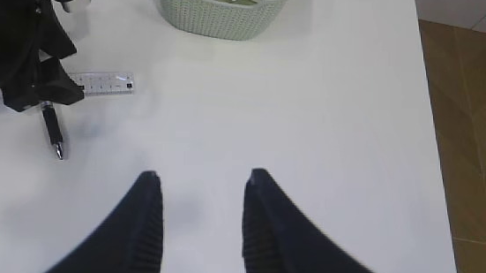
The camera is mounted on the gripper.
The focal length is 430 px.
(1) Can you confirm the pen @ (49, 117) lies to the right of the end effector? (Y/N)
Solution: N
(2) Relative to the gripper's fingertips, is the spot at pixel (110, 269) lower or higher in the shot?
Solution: lower
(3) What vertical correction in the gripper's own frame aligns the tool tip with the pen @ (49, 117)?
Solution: down by 0.125 m
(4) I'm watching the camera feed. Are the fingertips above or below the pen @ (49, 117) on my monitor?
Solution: below
